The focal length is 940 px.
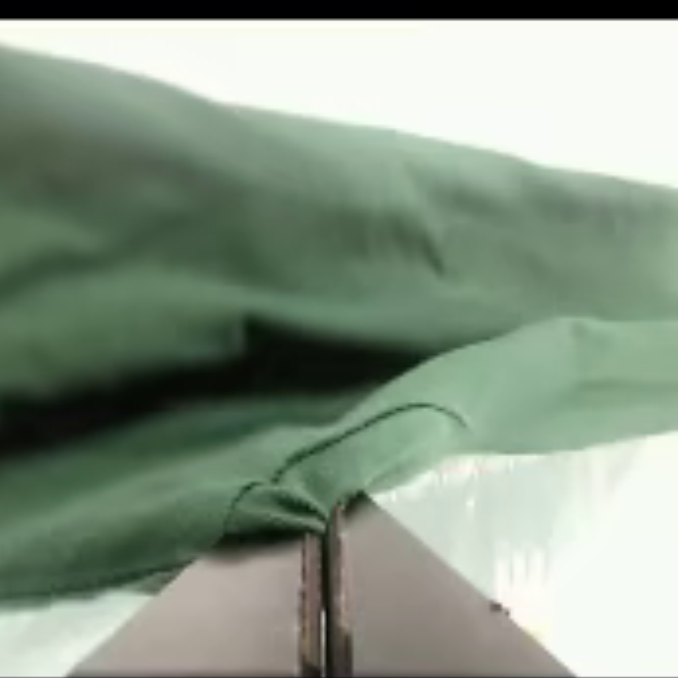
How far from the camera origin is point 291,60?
1.351 feet

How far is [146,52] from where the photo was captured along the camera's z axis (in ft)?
1.17

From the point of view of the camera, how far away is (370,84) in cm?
44.6

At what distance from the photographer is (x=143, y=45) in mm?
357

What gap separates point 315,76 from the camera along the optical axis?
0.42m
